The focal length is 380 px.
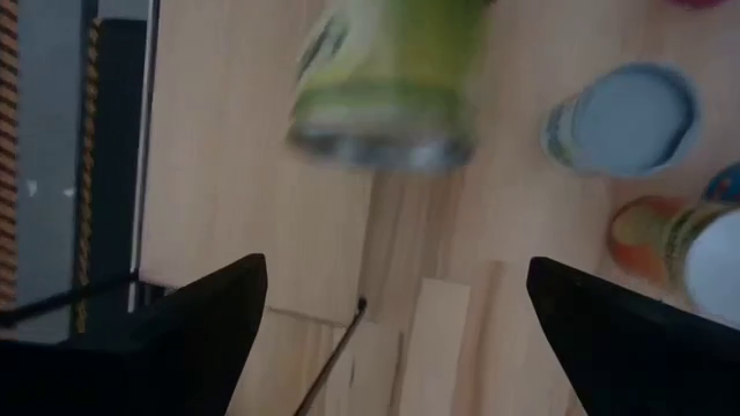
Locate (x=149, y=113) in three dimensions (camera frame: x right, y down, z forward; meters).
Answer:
(-0.186, -0.082, 0.311)

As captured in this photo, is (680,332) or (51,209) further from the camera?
(51,209)

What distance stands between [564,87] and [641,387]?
0.27 m

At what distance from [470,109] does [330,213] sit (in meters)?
0.14

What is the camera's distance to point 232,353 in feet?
0.28

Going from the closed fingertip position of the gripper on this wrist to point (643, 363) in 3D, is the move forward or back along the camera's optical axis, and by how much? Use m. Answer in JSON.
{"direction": "back", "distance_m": 0.040}

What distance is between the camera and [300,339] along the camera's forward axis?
0.34m

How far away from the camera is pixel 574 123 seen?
0.21 m

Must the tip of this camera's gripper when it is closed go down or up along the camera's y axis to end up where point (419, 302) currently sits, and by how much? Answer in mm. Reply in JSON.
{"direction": "down", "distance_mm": 58}

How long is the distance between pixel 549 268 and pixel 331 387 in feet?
0.97

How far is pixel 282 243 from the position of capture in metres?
0.29

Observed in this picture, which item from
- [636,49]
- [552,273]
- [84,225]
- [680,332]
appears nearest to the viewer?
[680,332]

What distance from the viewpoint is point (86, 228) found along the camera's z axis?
1.169 ft

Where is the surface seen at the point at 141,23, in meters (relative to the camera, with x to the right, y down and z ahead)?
(-0.206, -0.168, 0.331)

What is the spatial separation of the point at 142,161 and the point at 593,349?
35.3 cm

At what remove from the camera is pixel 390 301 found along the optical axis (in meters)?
0.32

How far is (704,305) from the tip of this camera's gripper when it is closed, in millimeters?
183

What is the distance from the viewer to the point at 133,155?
13.09 inches

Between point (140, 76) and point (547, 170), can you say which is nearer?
point (547, 170)

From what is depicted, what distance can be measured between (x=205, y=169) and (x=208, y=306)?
0.839ft

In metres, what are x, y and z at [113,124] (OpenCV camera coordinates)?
(-0.238, -0.080, 0.341)

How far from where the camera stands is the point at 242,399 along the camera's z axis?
0.36 meters

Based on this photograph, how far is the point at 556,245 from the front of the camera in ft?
0.97

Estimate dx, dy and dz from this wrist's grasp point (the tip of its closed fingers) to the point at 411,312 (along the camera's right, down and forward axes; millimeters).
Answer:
(23, 68, 212)

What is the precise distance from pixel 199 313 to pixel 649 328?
0.08 metres

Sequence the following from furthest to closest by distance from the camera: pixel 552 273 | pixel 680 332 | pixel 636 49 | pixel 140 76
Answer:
pixel 140 76 → pixel 636 49 → pixel 552 273 → pixel 680 332
